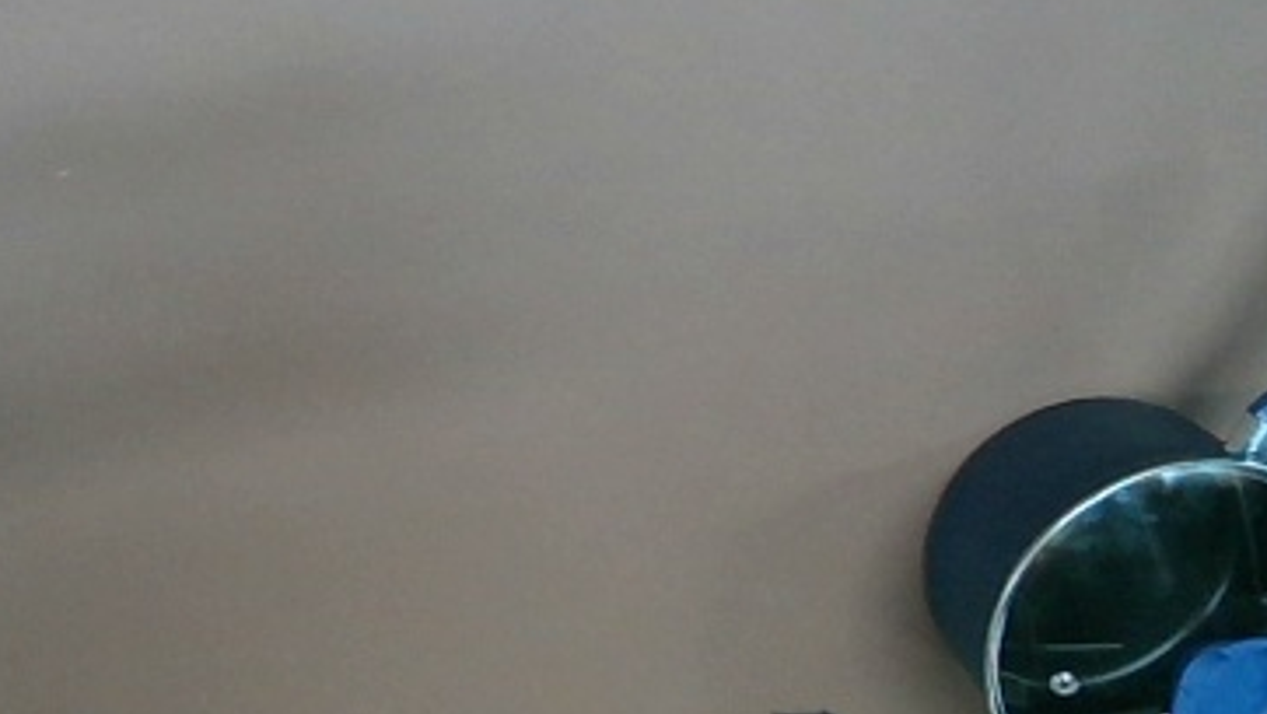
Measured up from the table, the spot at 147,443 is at 0.0 centimeters.
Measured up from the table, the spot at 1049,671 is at 4.5 centimeters.
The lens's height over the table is 57.6 centimeters.
